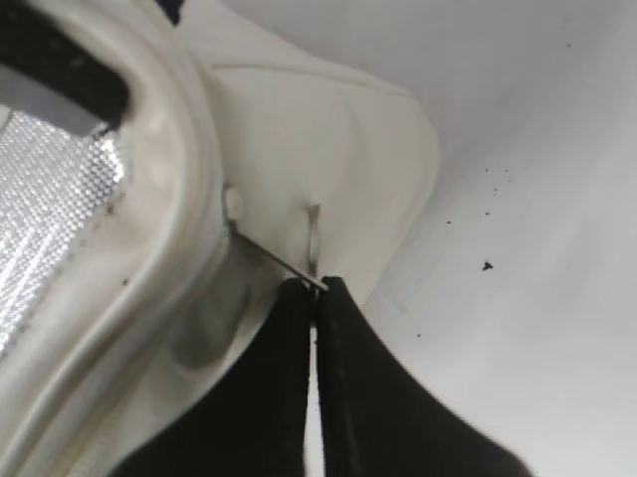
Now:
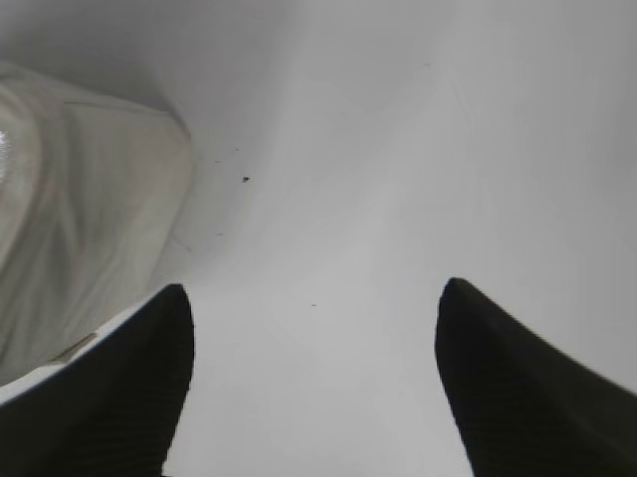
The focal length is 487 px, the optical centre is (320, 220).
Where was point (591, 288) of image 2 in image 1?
out of view
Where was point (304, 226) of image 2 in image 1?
[538, 376]
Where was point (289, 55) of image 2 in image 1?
[618, 56]
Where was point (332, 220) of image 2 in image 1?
[602, 389]
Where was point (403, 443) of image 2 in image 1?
out of view
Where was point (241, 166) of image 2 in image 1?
[454, 233]
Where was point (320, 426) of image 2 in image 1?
out of view
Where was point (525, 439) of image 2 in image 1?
on the gripper
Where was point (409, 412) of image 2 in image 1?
out of view
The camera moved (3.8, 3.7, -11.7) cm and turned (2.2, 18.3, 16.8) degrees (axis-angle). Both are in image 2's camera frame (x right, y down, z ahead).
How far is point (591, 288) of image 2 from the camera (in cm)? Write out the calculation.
Match in image 1: out of view, so can't triangulate
Estimated depth ~ 26.8 cm
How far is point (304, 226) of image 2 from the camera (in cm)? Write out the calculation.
Match in image 1: (538, 376)
Lens distortion: small
With the camera's turn undone = (538, 376) rotated by (-2.2, -18.3, -16.8) degrees = (407, 338)
Shift in y = 338 - 226 = 112 px
Pixels from centre = 338 - 220 = 118 px
Depth = (focal length * move down - pixels from centre * move ahead) / shift = (487 * 3.7 - 118 * (-11.7)) / 112 = (1801.9 - (-1380.6)) / 112 = 3182.5 / 112 = 28.4 cm
